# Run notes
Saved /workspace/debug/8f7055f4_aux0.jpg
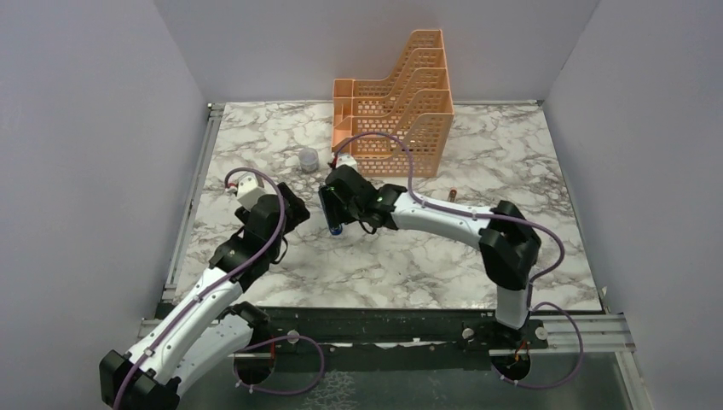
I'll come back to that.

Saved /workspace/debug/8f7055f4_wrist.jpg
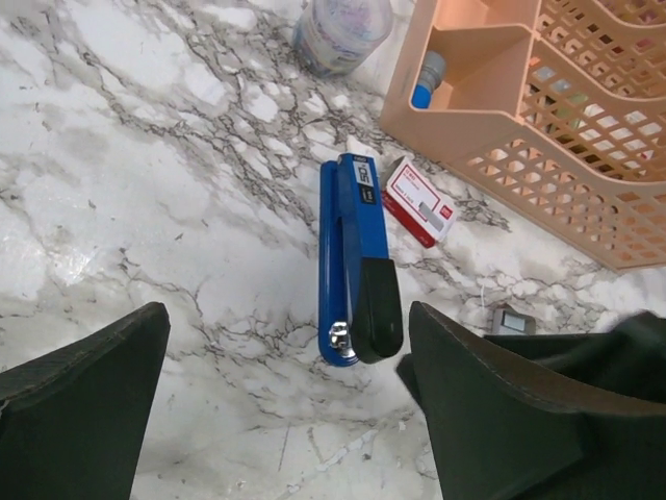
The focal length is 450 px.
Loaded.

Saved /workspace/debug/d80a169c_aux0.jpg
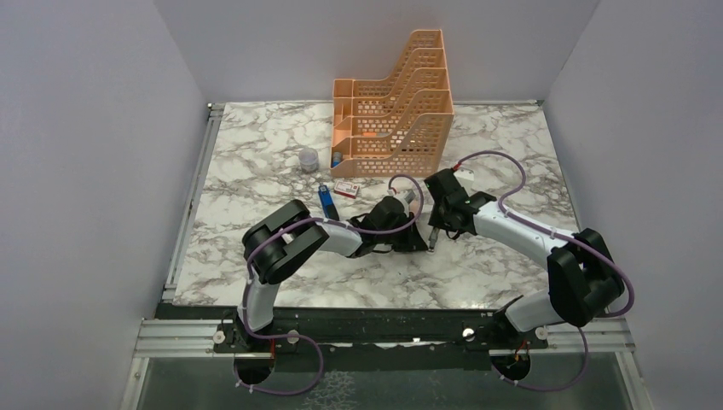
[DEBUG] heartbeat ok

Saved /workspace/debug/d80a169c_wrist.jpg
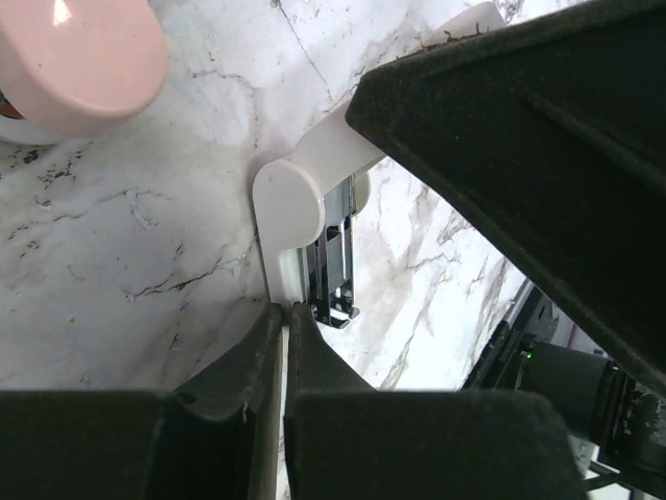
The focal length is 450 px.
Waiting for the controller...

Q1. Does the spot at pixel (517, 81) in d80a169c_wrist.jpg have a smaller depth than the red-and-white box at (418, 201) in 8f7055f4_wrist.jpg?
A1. Yes

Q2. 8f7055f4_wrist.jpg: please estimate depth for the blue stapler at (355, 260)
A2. About 29.7 centimeters

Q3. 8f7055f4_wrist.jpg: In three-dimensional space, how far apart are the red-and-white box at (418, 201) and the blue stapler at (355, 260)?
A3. About 10.0 centimeters

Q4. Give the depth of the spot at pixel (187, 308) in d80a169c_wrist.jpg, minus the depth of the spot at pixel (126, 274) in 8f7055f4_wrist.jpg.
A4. -14.3 centimeters

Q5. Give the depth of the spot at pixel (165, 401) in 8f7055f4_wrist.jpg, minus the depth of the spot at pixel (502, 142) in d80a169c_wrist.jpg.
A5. 18.6 centimeters

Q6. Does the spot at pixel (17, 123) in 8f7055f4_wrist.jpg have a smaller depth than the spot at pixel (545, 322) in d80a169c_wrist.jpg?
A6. Yes

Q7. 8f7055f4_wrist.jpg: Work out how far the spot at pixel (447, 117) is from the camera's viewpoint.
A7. About 34.2 centimeters

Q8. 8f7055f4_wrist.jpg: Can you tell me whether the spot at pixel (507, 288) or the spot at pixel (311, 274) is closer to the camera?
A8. The spot at pixel (311, 274)

